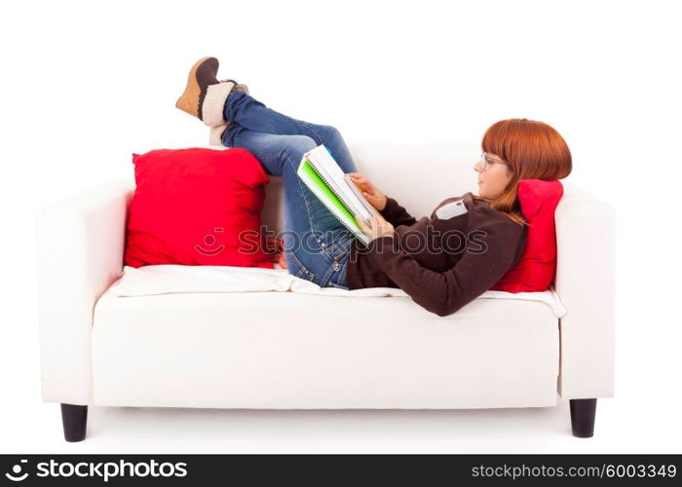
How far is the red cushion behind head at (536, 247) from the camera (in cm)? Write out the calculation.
Edges: (549, 181), (520, 292)
Actual span ≈ 36.8 cm
Apparent span = √((549 − 520)² + (292 − 181)²) = 115 px
Focal length ≈ 980 px
Depth = focal length × actual span / apparent span = 980 × 36.8 / 115 = 313.6 cm
